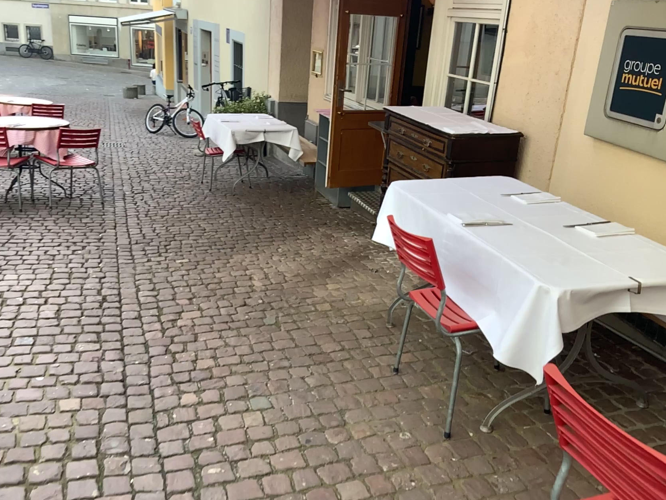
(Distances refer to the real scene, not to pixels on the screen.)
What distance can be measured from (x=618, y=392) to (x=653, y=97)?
1.41 metres

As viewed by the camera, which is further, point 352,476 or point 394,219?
point 394,219

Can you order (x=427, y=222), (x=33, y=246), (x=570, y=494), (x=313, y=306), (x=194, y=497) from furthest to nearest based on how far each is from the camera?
(x=33, y=246) > (x=313, y=306) > (x=427, y=222) > (x=570, y=494) > (x=194, y=497)

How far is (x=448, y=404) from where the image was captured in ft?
8.48

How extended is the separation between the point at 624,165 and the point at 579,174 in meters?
0.38

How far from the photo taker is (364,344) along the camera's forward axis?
10.4 ft

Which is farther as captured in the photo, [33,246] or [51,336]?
[33,246]

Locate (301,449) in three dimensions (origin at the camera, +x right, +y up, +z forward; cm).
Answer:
(-11, -72, 230)

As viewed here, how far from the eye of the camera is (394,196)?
10.9ft

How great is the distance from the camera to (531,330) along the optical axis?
214 centimetres

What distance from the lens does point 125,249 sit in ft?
15.3

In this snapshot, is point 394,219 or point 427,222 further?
point 394,219

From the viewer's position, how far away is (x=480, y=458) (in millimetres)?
2278

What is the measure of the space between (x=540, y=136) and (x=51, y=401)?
3.17m

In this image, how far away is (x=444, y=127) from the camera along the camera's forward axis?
4.26 metres

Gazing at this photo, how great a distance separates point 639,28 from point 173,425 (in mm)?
2832

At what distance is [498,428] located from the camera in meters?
2.47

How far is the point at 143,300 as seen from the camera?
12.2 feet

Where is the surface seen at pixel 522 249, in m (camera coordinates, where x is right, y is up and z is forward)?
(0.71, 0.00, 2.43)

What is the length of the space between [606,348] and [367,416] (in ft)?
4.54

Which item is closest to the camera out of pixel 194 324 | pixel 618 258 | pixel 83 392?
pixel 618 258

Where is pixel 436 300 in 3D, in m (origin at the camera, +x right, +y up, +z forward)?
(0.42, -0.21, 2.64)

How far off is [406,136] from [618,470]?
142 inches
